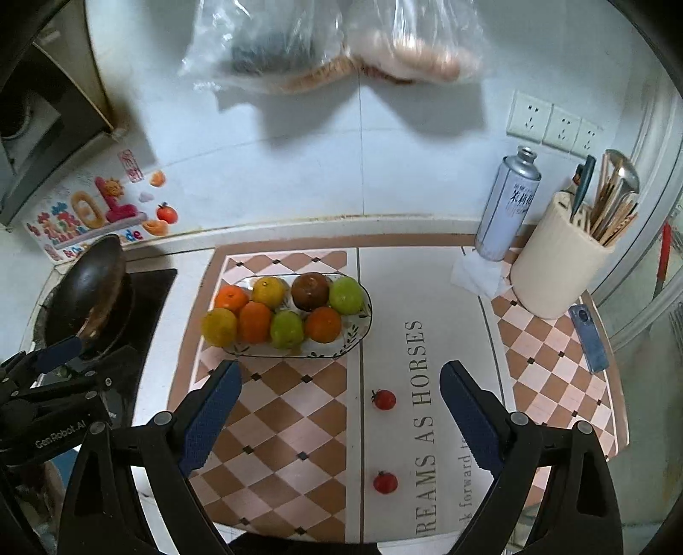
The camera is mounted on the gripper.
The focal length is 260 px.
(1) If you measured from the camera, would the spot at pixel (x=476, y=258) or the spot at pixel (x=305, y=330) be closer?
Solution: spot at pixel (x=305, y=330)
(2) What's the as-the-crow-flies distance from the spot at pixel (x=238, y=344) to the spot at pixel (x=510, y=105) in mm?
Solution: 624
(3) Is the camera closer to the spot at pixel (x=510, y=105) than to the spot at pixel (x=112, y=289)?
Solution: yes
(4) please estimate depth for the spot at pixel (x=238, y=344)
I need it in mm.
Solution: 409
(5) Give the depth of the spot at pixel (x=440, y=301) relative to the camera. I need it in mm.
Solution: 451
(6) Depth estimate for the spot at pixel (x=479, y=201), please. I need it in mm.
Solution: 483
